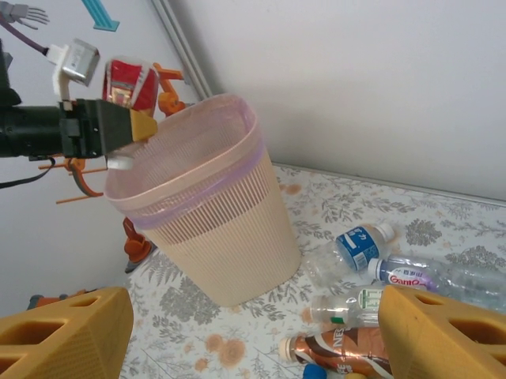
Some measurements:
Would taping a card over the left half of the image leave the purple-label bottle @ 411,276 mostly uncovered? Yes.
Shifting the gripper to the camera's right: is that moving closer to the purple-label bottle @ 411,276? Yes.
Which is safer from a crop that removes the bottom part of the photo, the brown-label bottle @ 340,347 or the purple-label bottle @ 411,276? The purple-label bottle.
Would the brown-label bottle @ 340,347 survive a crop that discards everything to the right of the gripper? No.
